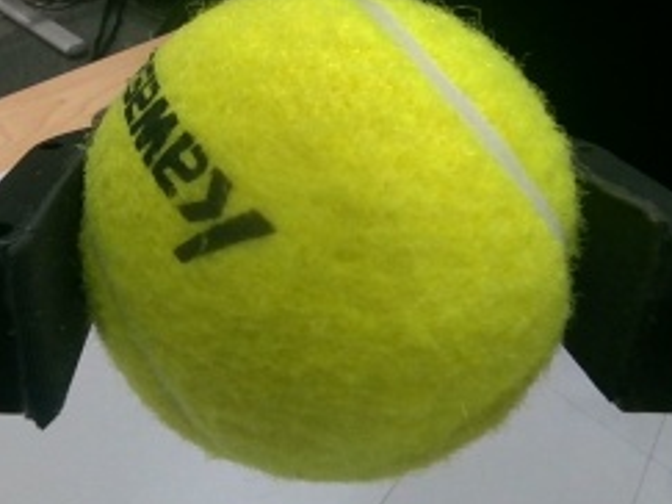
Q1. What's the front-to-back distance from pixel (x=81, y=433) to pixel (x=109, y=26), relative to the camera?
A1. Around 63.1 in.

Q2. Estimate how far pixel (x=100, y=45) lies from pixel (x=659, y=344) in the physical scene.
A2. Around 77.2 in.

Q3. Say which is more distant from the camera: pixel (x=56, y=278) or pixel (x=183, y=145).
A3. Pixel (x=56, y=278).

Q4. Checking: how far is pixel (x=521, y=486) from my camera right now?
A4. Around 11.9 in.

